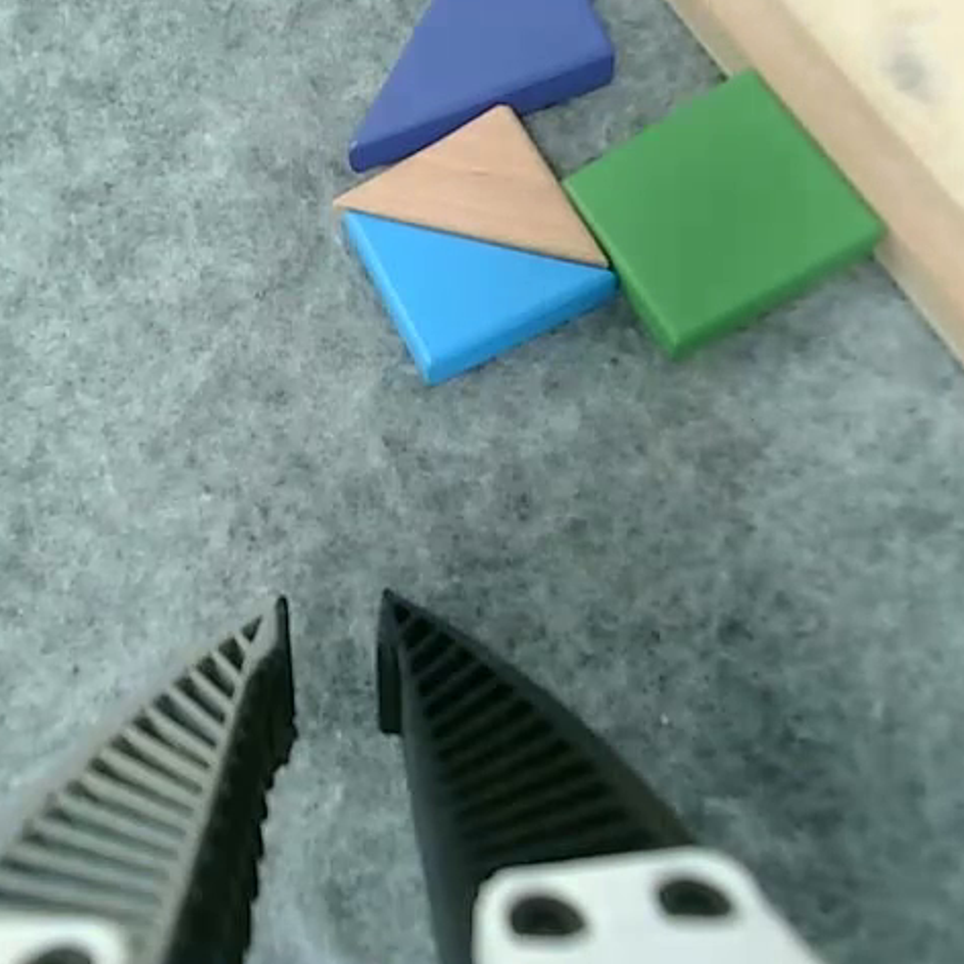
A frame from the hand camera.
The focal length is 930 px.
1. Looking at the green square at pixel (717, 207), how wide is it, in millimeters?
Something like 37 mm.
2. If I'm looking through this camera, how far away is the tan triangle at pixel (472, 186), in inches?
The tan triangle at pixel (472, 186) sits about 6.1 in away.
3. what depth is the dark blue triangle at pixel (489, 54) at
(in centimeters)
It's about 16.2 cm away.
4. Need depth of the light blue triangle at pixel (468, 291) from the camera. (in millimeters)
Close to 151 mm.
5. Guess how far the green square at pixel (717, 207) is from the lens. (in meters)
0.146 m from the camera.
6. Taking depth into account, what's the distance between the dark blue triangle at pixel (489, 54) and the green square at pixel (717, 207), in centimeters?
Somewhere around 4.9 cm.
